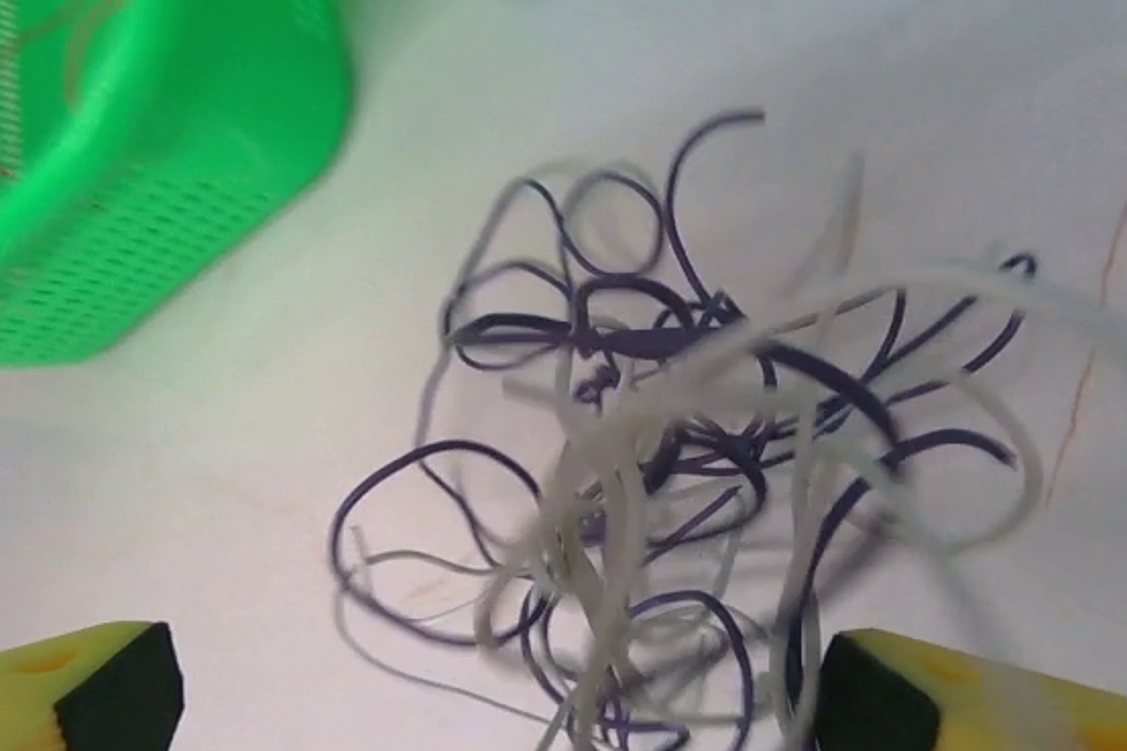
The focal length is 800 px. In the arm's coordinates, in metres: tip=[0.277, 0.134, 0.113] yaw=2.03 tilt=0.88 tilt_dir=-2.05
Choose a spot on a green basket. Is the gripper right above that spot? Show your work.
Green basket: pixel (208, 119)
Spot straight below the gripper: (762, 613)
Gap right in the image ~ -0.128 m
Gap up in the image ~ 0.130 m
Image right, in the arm's axes = (cos(yaw), sin(yaw)) = (cos(2.03), sin(2.03)) = (-0.443, 0.896)
Image up, in the arm's axes = (-sin(yaw), cos(yaw)) = (-0.896, -0.443)
Move = gap right * image right + gap up * image up = -0.128 * (-0.443, 0.896) + 0.130 * (-0.896, -0.443) = (-0.060, -0.172) m
Target = tip + move = (0.277, 0.134) + (-0.060, -0.172) = (0.217, -0.038) m
Distance to move = sqrt((-0.060)**2 + (-0.172)**2) = 0.182 m
Lined up (within 0.02 m)? 0.182 >= 0.02, so no
